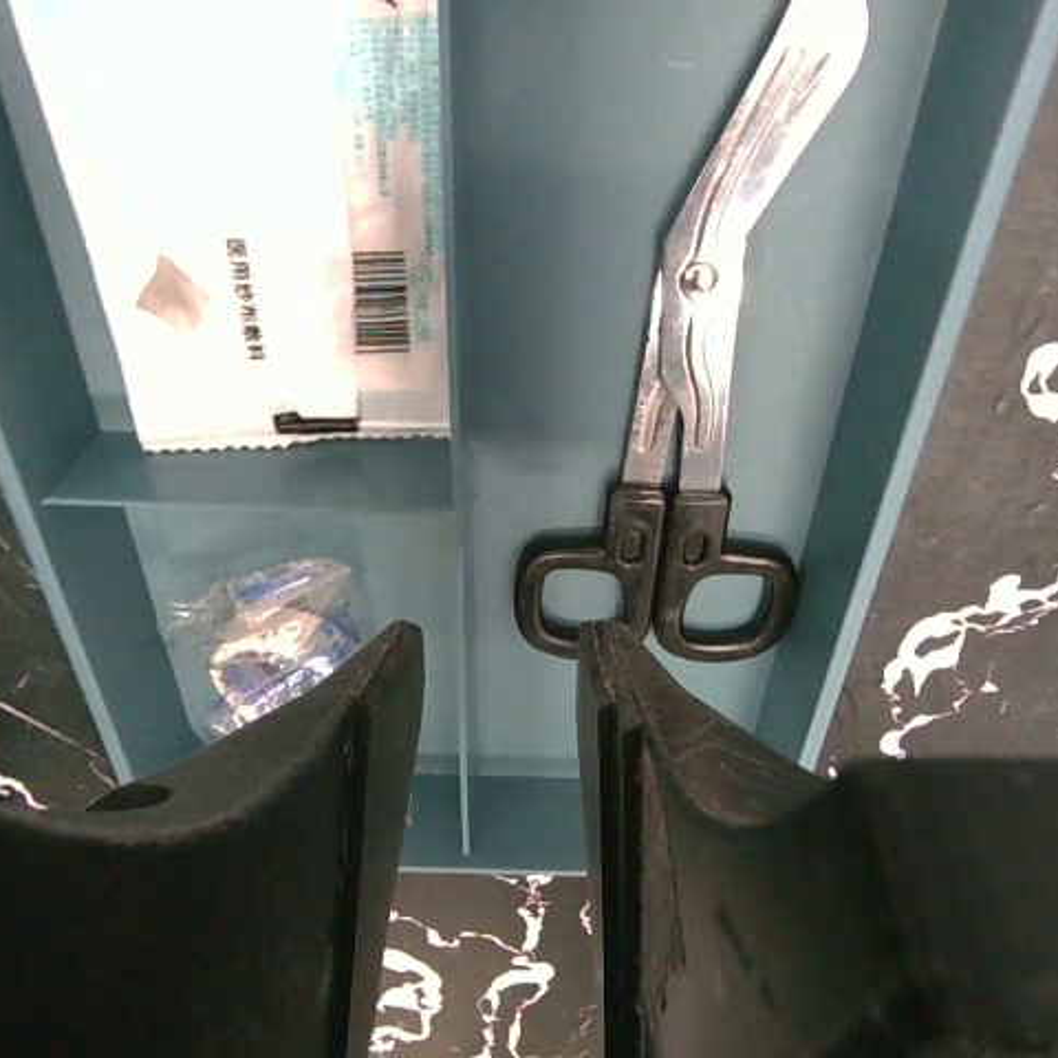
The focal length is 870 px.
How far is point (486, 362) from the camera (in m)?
0.16
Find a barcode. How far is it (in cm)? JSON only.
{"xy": [380, 270], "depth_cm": 14.8}
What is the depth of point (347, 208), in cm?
14.1
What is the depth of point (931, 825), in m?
0.03
